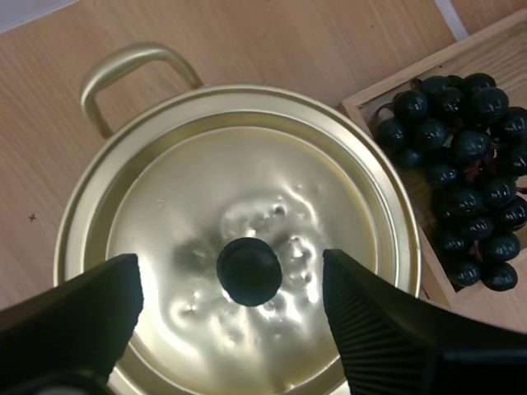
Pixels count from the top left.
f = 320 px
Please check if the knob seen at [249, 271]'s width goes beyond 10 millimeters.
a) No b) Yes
b
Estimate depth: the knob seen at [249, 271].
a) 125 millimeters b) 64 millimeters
a
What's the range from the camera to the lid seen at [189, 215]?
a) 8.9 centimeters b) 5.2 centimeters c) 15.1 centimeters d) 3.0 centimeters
c
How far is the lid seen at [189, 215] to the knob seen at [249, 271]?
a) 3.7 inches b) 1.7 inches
b
